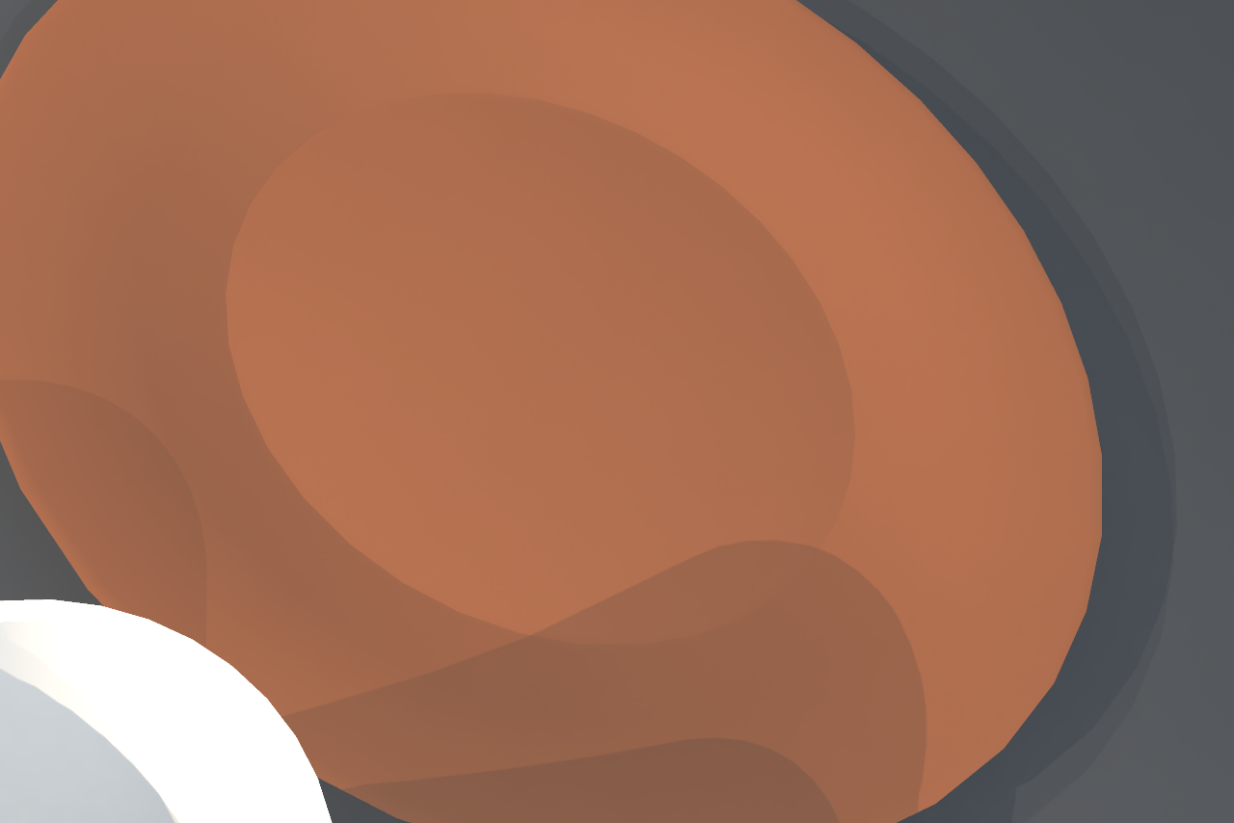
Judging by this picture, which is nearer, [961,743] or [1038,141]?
[961,743]

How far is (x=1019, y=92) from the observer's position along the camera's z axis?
541 mm

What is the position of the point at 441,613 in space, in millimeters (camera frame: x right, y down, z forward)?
(-36, 41, 368)

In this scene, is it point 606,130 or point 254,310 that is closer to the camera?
point 254,310

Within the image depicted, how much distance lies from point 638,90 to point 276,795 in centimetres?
27.2

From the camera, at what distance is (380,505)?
0.378m

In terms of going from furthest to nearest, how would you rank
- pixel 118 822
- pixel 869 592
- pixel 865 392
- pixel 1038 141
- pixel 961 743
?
pixel 1038 141
pixel 865 392
pixel 869 592
pixel 961 743
pixel 118 822

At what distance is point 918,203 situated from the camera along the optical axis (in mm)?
472

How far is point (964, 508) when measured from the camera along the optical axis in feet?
1.395

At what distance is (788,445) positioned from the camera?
42.7 centimetres

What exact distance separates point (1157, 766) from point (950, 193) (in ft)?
0.503

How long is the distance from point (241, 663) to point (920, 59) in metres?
0.296

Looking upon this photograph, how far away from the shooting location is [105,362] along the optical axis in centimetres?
36.1

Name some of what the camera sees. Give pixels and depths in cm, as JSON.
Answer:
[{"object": "plate", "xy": [548, 396], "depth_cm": 40.9}]

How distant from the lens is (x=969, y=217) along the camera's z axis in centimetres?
47.0

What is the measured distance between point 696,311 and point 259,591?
140 mm

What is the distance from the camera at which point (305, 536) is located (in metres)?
0.365

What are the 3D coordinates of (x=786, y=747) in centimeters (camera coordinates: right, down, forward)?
(3.4, 6.8, 36.8)
